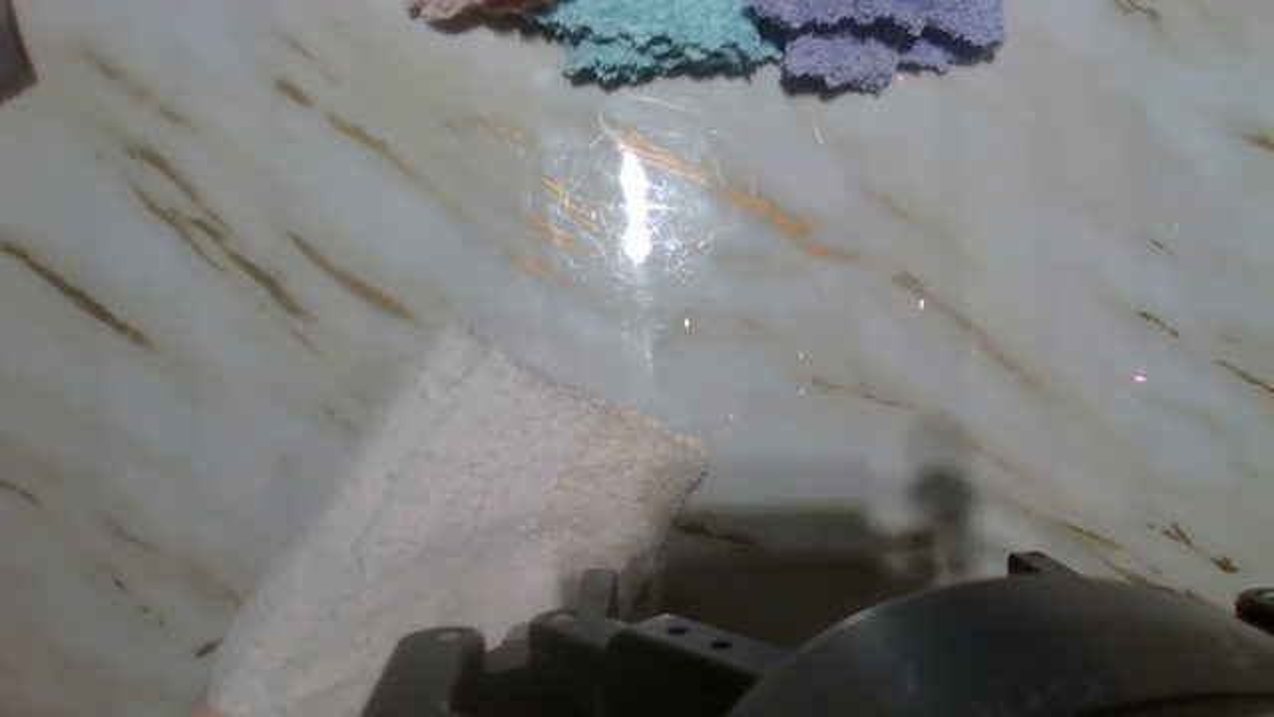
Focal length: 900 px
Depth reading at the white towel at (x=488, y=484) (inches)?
14.0 inches.
